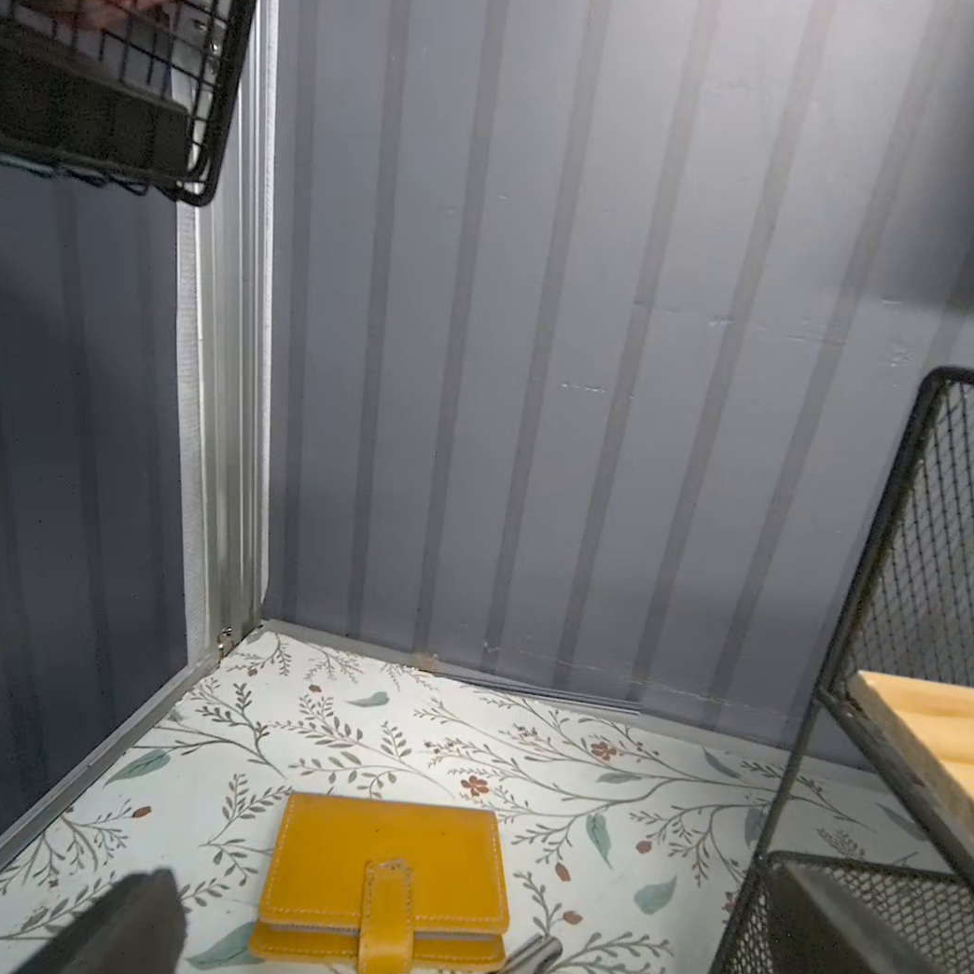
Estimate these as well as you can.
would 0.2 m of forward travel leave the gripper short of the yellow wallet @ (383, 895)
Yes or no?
no
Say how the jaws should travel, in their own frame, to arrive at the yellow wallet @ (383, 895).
left by 0.035 m, down by 0.157 m and forward by 0.114 m
